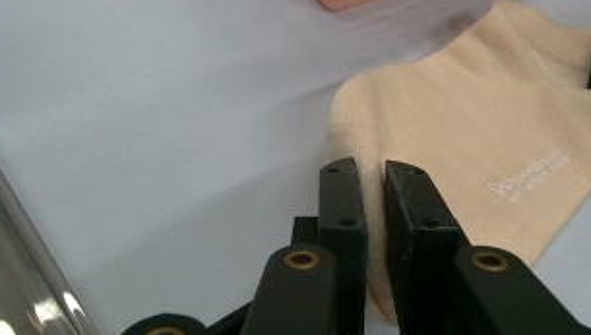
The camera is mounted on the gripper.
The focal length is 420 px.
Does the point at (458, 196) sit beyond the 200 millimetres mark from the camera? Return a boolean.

false

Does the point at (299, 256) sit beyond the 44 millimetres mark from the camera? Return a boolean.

true

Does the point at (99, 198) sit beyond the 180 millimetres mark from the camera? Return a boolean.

false

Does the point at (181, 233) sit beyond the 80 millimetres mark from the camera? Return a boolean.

true

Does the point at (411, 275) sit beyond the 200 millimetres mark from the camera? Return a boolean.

false

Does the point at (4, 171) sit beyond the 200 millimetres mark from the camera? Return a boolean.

false

